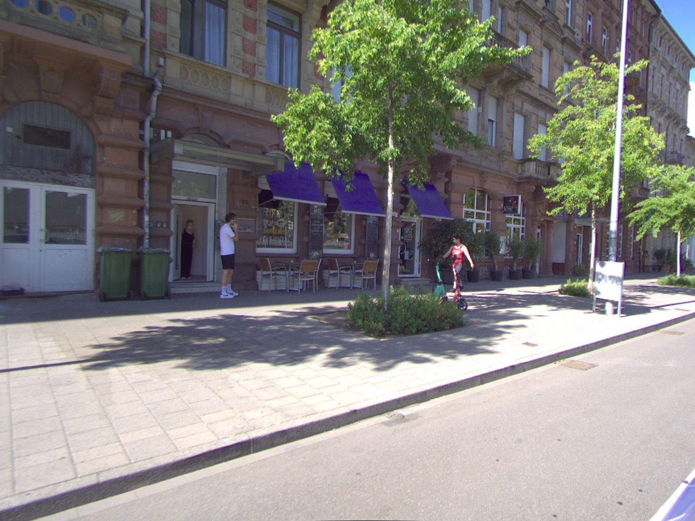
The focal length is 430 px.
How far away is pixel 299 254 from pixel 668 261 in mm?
34589

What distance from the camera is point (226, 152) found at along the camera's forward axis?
9277 mm

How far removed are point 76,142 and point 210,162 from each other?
102 inches

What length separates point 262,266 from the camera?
37.8ft

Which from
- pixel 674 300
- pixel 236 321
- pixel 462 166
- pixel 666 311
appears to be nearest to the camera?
pixel 236 321

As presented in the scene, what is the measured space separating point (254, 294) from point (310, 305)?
186cm

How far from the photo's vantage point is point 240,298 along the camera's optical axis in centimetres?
979

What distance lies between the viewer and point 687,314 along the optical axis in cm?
1071

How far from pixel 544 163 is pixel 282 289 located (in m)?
14.9

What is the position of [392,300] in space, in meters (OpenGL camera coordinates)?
(0.77, -0.67, -7.46)

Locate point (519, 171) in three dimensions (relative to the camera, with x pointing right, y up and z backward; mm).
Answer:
(8066, 4004, -19804)

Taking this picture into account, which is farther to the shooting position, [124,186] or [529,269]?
[529,269]

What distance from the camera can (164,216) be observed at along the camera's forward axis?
10.2 m

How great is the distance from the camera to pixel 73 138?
9027 millimetres

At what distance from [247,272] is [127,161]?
375 cm

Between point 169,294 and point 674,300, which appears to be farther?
point 674,300

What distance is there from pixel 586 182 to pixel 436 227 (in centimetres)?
509

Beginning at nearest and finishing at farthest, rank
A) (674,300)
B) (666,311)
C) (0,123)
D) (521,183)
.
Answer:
(0,123), (666,311), (674,300), (521,183)

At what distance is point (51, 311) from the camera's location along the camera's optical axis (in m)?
7.49

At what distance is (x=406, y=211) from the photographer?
17.6 metres

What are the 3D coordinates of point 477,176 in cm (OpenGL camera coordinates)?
(528, 328, -1723)

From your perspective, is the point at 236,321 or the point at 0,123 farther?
the point at 0,123

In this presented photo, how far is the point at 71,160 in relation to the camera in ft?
29.7
